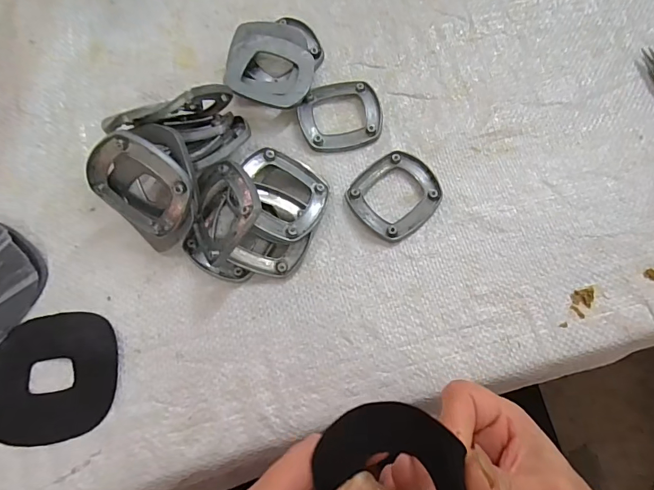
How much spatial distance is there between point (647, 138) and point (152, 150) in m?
0.345

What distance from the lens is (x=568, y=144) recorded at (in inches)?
11.66

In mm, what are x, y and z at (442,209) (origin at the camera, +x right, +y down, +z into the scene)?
(83, -25, 290)

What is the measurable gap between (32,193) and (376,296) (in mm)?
255

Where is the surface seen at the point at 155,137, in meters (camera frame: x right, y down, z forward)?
(-0.101, -0.064, 0.258)

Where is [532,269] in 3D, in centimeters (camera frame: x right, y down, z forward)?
(14.1, 1.7, 27.2)

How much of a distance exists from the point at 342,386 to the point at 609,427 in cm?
91.6

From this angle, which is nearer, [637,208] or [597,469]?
[637,208]

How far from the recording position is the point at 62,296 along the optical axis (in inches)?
11.54

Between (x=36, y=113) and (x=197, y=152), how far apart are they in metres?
0.147

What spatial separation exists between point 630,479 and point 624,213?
2.905 feet

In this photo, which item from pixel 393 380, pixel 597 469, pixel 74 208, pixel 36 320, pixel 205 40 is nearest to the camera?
pixel 393 380

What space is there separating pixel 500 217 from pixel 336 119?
143 mm

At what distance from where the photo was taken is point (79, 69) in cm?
34.1

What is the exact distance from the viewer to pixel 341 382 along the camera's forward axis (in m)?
0.261

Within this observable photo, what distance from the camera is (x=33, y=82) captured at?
0.334 metres

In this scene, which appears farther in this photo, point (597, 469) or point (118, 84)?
point (597, 469)

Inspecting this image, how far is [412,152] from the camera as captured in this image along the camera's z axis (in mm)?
305

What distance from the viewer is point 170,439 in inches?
10.13

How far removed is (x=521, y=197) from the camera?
0.288 metres

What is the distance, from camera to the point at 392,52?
333 millimetres

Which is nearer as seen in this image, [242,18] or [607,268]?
[607,268]

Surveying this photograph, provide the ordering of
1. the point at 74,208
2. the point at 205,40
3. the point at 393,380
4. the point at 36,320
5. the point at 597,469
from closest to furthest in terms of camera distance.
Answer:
the point at 393,380
the point at 36,320
the point at 74,208
the point at 205,40
the point at 597,469
